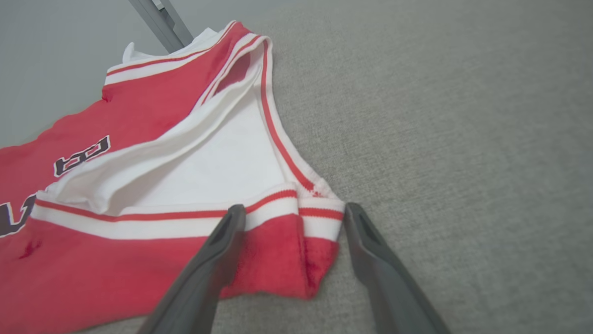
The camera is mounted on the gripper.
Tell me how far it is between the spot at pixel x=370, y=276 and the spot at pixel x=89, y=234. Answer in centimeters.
13.4 centimeters
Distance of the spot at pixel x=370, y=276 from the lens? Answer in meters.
0.074 meters
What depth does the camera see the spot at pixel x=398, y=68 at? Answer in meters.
0.134 meters
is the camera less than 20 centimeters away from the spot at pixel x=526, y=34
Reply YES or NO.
YES
